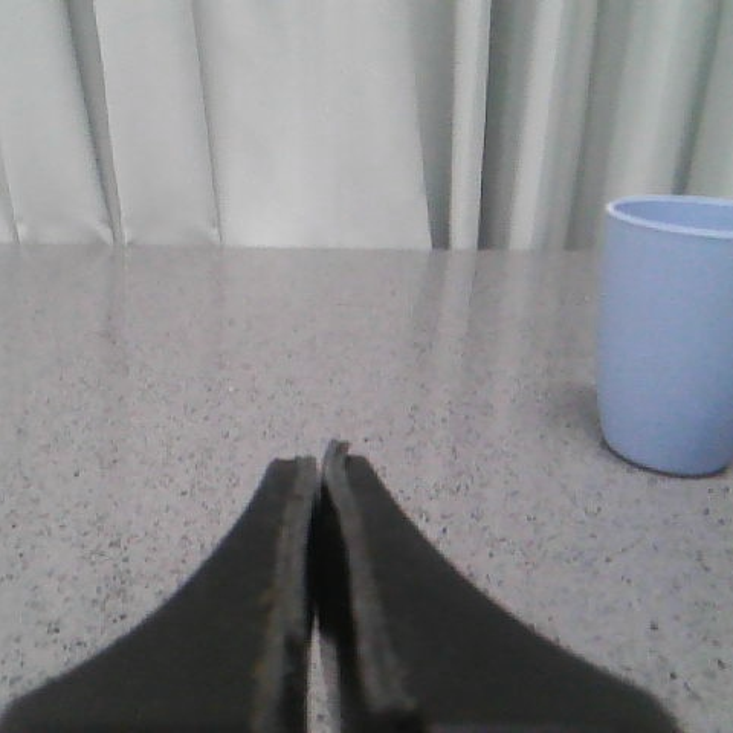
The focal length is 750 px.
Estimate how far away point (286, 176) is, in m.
0.673
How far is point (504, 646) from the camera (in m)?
0.067
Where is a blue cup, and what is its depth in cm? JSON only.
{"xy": [701, 274], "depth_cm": 27.8}
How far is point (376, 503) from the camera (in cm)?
10.1
